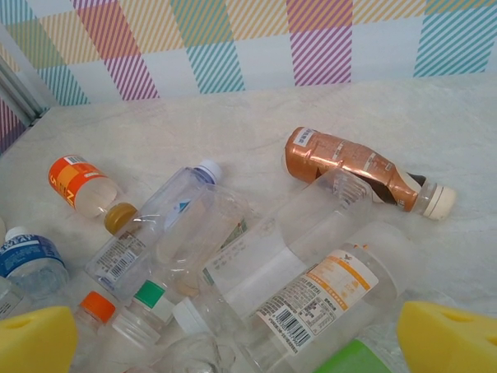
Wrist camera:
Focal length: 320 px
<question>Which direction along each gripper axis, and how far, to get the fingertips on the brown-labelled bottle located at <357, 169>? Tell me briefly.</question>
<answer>Shift 4.7 inches right, 1.5 inches down and 8.7 inches forward.</answer>
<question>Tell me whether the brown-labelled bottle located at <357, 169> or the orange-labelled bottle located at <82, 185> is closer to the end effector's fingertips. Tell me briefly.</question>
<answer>It would be the brown-labelled bottle.</answer>
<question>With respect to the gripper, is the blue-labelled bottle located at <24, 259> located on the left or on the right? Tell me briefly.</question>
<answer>From what I can see, left.</answer>
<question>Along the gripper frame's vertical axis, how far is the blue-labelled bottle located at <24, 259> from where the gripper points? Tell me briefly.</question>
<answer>Move 5.0 inches down.</answer>
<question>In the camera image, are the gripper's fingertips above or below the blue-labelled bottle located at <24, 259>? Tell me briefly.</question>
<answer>In the camera image, the gripper's fingertips are below the blue-labelled bottle located at <24, 259>.</answer>
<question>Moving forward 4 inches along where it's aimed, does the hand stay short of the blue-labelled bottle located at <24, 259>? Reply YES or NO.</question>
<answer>YES.</answer>
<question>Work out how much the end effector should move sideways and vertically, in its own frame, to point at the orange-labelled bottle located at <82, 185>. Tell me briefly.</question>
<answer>Move 7.1 inches left and 3.4 inches down.</answer>
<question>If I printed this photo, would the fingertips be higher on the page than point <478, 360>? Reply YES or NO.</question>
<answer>YES.</answer>
